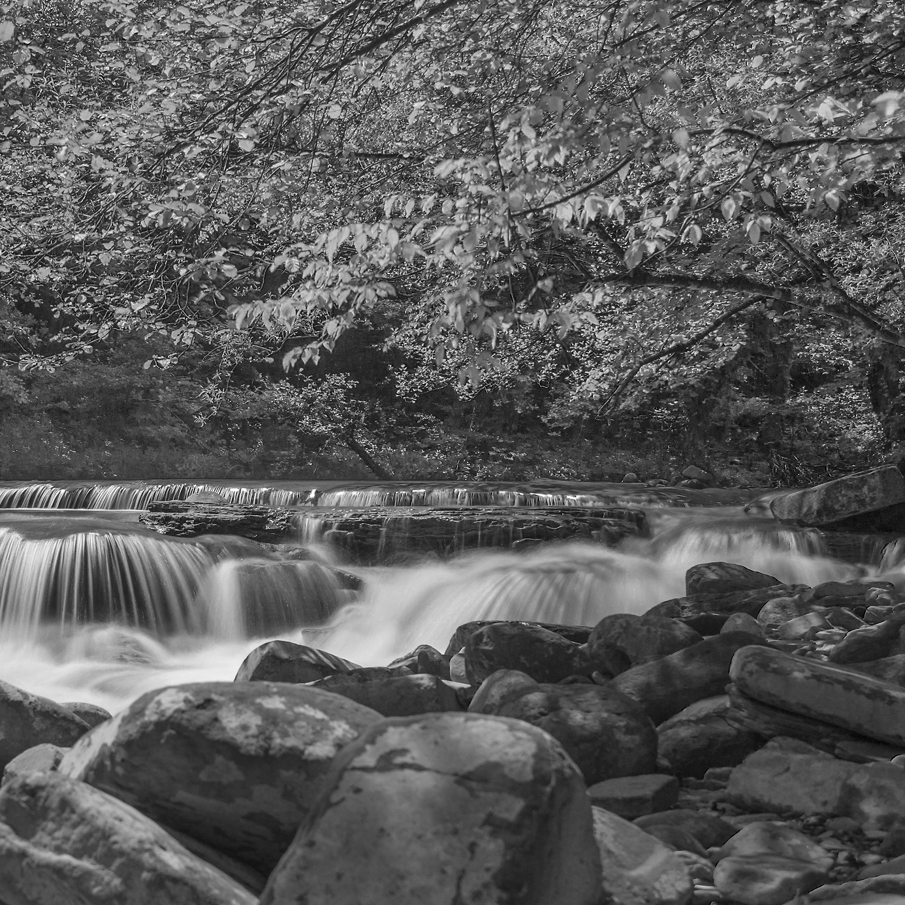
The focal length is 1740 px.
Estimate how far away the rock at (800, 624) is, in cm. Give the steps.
Edge pixels: (776, 638), (827, 620)
Real span: about 22.5 cm
Apparent span = sqrt((827 - 776)^2 + (638 - 620)^2) = 54 px
Depth = focal length * real span / apparent span = 1740 * 22.5 / 54 = 725.0 cm
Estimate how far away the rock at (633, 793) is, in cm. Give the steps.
Edge pixels: (591, 802), (679, 789)
Real span: about 31.7 cm
Apparent span = sqrt((679 - 591)^2 + (802 - 789)^2) = 89 px
Depth = focal length * real span / apparent span = 1740 * 31.7 / 89 = 619.8 cm
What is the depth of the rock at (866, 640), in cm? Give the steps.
Edge pixels: (828, 657), (899, 633)
Real span: about 26.6 cm
Apparent span = sqrt((899 - 828)^2 + (657 - 633)^2) = 75 px
Depth = focal length * real span / apparent span = 1740 * 26.6 / 75 = 617.1 cm
